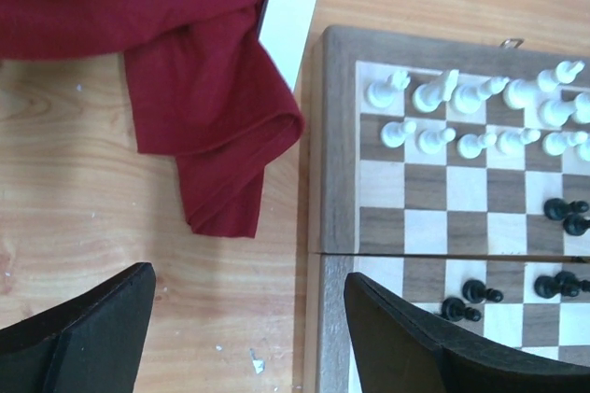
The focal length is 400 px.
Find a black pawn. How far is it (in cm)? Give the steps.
Location: (477, 293)
Endpoints: (463, 285), (496, 302)
Size in the image = sqrt((496 - 463)**2 + (302 - 285)**2) = 37 px
Actual size ~ 2.2 cm
Depth = focal length * actual size / size in the image = 400 * 2.2 / 37 = 23.8 cm
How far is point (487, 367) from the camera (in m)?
0.064
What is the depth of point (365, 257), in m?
0.249
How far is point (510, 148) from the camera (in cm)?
26.5
